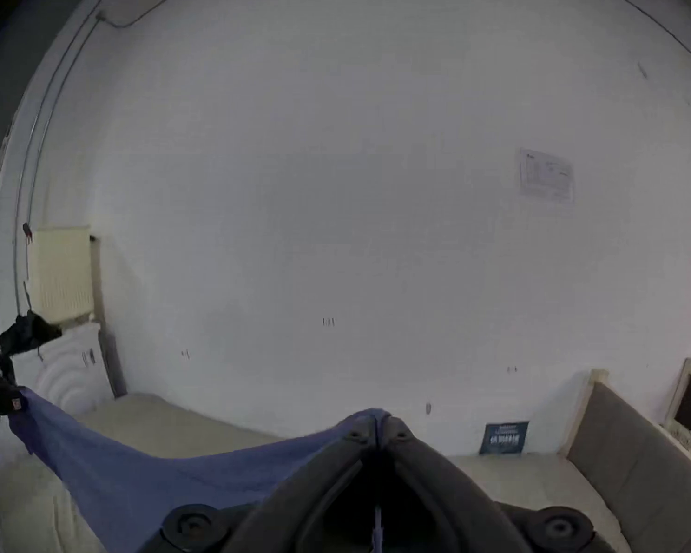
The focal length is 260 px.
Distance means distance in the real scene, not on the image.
- Compute the norm of the vector from point (276, 209) to point (413, 350).
- Around 62.9 cm.
- Tell me how far it is between point (412, 274) and point (426, 384).
- Around 37.6 cm.
- Tell me the distance between point (389, 182) and point (348, 122).
- Around 24.6 cm.
- Give me the range from the camera to point (389, 182).
- Around 76.9 cm.
